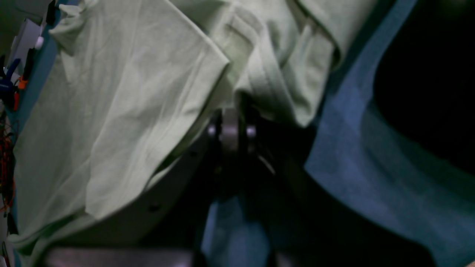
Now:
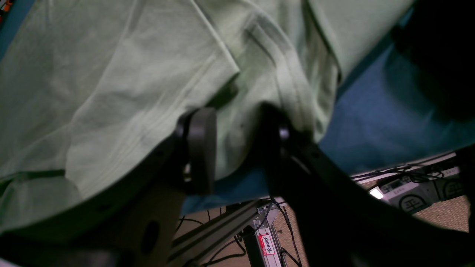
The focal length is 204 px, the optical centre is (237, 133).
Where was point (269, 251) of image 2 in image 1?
out of view
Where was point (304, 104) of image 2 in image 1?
moved
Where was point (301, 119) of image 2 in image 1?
moved
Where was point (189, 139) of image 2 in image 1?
on the gripper
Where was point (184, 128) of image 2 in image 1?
on the gripper
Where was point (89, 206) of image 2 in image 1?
on the gripper
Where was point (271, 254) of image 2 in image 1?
out of view
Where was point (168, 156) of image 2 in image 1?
on the gripper
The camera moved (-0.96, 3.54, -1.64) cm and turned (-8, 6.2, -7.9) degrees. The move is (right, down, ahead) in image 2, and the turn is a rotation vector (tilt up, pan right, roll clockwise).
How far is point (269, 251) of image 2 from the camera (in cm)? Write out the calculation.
Same point in image 1: out of view, so can't triangulate
Estimated depth ≈ 77.3 cm
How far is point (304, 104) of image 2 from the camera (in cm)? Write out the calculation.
Same point in image 1: it moved, so can't triangulate
Estimated depth ≈ 9.3 cm
